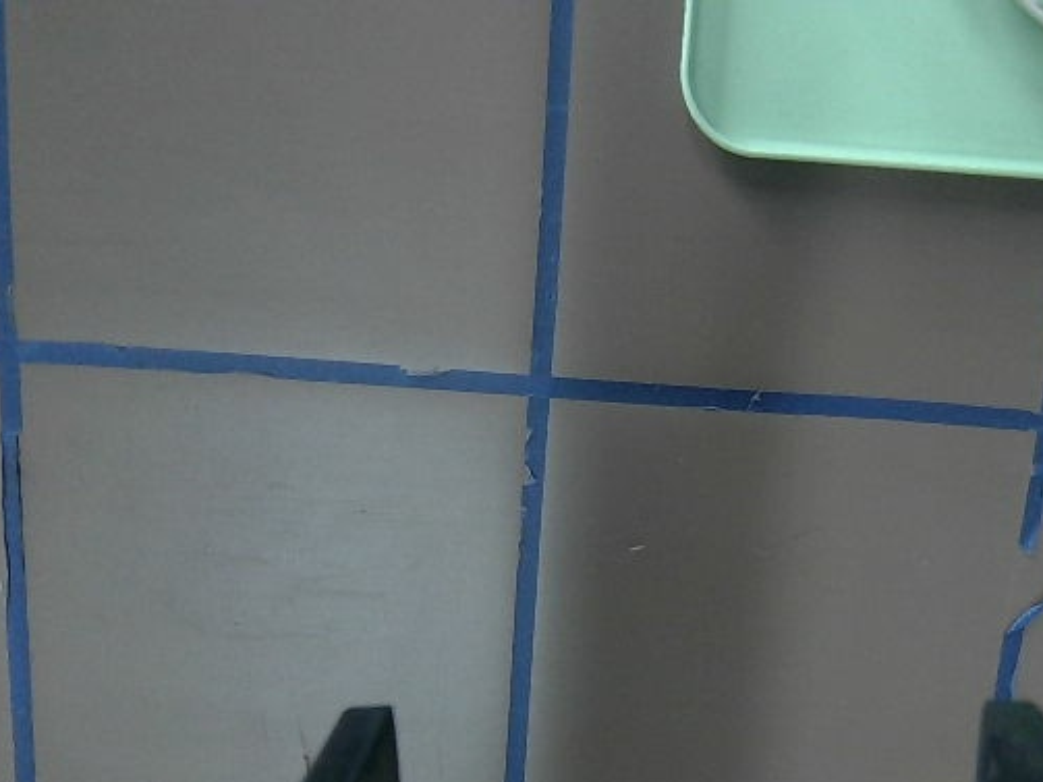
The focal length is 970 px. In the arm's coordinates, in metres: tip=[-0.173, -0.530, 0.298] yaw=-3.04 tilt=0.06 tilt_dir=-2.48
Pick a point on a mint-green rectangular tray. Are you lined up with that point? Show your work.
Mint-green rectangular tray: pixel (915, 84)
Where the gripper would land: (621, 468)
Gap right in the image: about 0.131 m
Gap up in the image: about 0.169 m
Image right, in the arm's axes = (cos(yaw), sin(yaw)) = (cos(-3.04), sin(-3.04)) = (-0.995, -0.101)
Image up, in the arm's axes = (-sin(yaw), cos(yaw)) = (0.101, -0.995)
Move = gap right * image right + gap up * image up = 0.131 * (-0.995, -0.101) + 0.169 * (0.101, -0.995) = (-0.113, -0.181) m
Target = tip + move = (-0.173, -0.530) + (-0.113, -0.181) = (-0.286, -0.711) m
Distance to move = sqrt((-0.113)^2 + (-0.181)^2) = 0.213 m
Lined up (within 0.02 m)? 0.213 >= 0.02, so no
